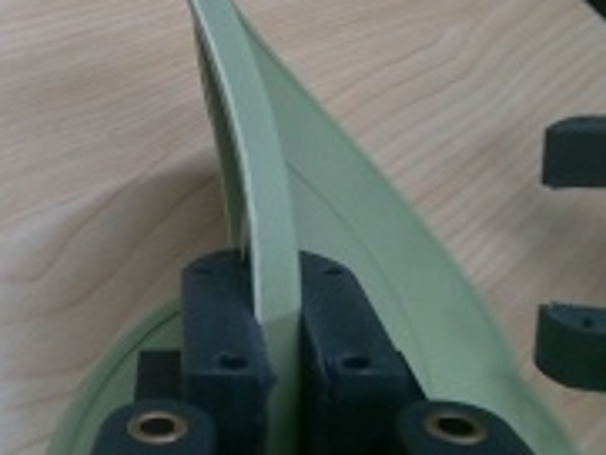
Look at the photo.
### Which would the camera see as farther away: the surface at column 523, row 282 or the surface at column 493, row 132?
the surface at column 493, row 132

### Which would the camera see as farther away: the surface at column 142, row 232 or the surface at column 279, row 296?
the surface at column 142, row 232

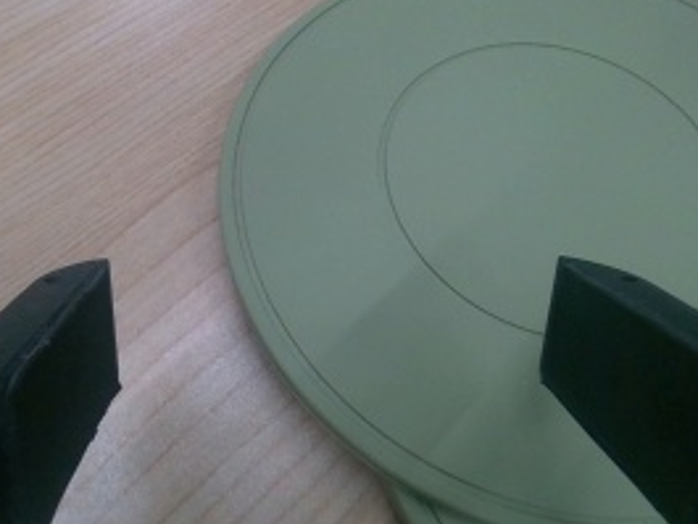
### Which would the camera see as farther away: the surface at column 359, row 77 or the surface at column 472, row 354?
the surface at column 359, row 77

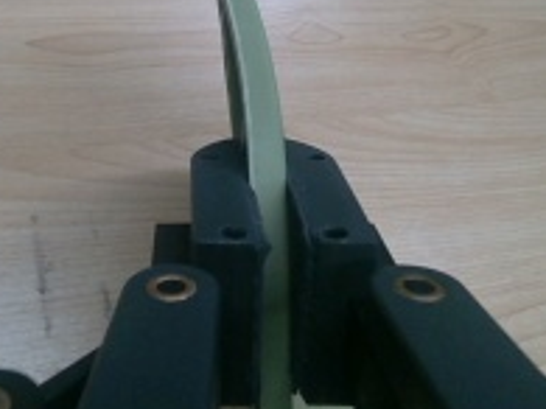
### Which would the camera see as farther away: the surface at column 413, row 18 or the surface at column 161, row 68?
the surface at column 413, row 18

